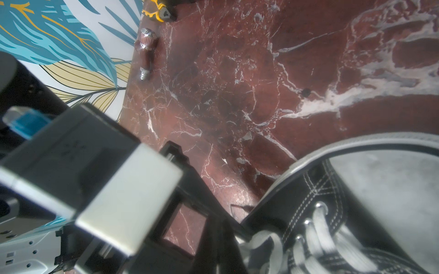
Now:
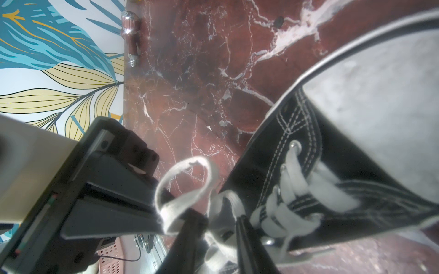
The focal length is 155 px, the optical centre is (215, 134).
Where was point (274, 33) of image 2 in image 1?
[301, 100]
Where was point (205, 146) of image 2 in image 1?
[218, 176]
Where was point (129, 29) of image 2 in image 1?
[145, 45]
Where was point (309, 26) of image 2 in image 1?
[332, 104]
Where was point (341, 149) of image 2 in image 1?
[365, 222]
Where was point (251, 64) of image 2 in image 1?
[276, 117]
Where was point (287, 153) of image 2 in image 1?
[314, 211]
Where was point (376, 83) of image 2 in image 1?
[396, 181]
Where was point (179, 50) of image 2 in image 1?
[201, 81]
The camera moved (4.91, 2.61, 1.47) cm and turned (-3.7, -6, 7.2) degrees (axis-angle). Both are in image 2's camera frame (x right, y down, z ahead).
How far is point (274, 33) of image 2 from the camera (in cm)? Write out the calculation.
Match in image 1: (301, 100)
Lens distortion: small, but non-square pixels can throw off triangulation
Estimated depth ≈ 13.4 cm
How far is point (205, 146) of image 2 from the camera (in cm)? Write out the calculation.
Match in image 1: (218, 176)
Lens distortion: small
Without the rotation = (218, 176) rotated by (3.7, 6, -7.2) degrees = (239, 164)
Parallax in x = 239 − 205 = 34 px
Pixels from centre = 239 − 215 = 24 px
Depth = (focal length × move right − pixels from centre × move ahead) ÷ parallax = (155 × 4.91 − 24 × 1.47) ÷ 34 = (761.05 − 35.28) ÷ 34 = 725.77 ÷ 34 = 21.3 cm
